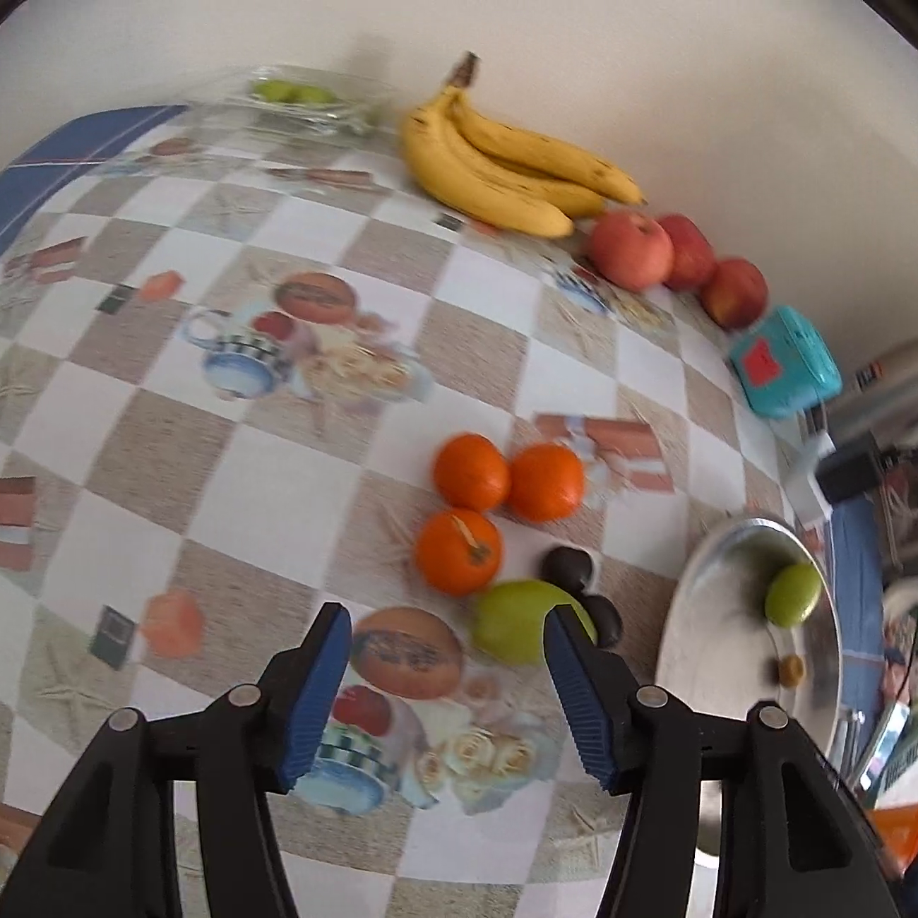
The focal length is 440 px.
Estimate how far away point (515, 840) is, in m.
0.157
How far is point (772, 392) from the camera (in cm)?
29.2
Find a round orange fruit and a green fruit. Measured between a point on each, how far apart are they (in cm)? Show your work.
Round orange fruit: pixel (457, 556), depth: about 16.8 cm
Green fruit: pixel (512, 610), depth: about 16.5 cm
Offset across the image: about 3.0 cm
Depth offset = 16.8 - 16.5 = 0.3 cm
Straight-line distance = sqrt(offset across the image^2 + depth offset^2) = sqrt(3.0^2 + 0.3^2) = 3.0 cm
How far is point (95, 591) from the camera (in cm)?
14.5
